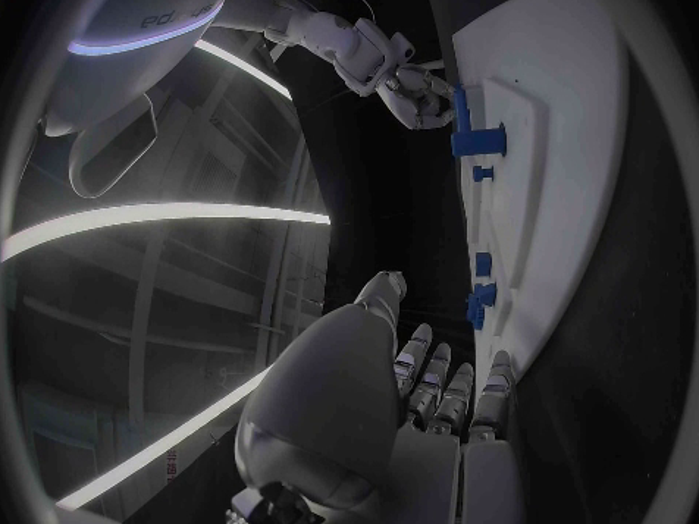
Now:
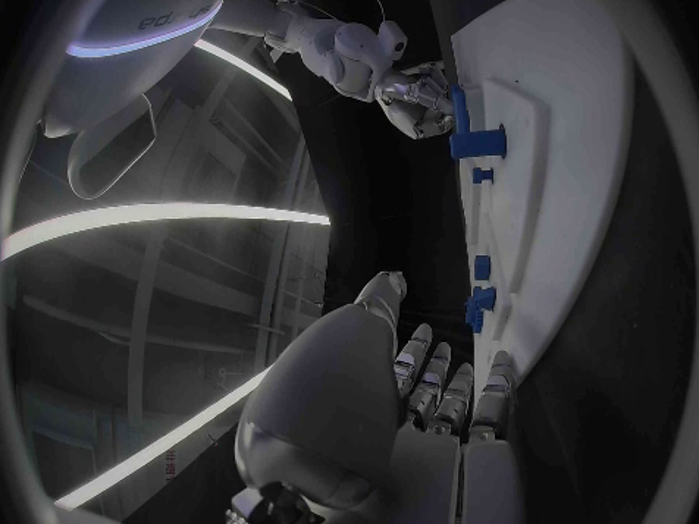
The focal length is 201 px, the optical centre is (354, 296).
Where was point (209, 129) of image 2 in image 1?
[209, 129]
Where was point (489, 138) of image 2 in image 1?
[490, 137]
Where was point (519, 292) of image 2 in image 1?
[519, 288]
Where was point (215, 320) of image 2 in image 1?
[215, 320]
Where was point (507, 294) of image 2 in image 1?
[507, 290]
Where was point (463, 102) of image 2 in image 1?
[464, 100]
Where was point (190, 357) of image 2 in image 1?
[190, 357]
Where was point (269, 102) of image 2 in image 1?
[269, 101]
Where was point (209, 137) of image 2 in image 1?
[209, 137]
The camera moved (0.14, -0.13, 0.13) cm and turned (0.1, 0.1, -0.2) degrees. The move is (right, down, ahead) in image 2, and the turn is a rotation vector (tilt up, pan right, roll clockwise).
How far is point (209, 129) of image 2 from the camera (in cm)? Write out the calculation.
Match in image 1: (209, 129)
Lens distortion: too large to triangulate
Depth by eye ≈ 156.1 cm
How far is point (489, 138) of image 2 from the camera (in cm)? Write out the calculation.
Match in image 1: (490, 137)
Lens distortion: too large to triangulate
Depth by eye ≈ 8.4 cm
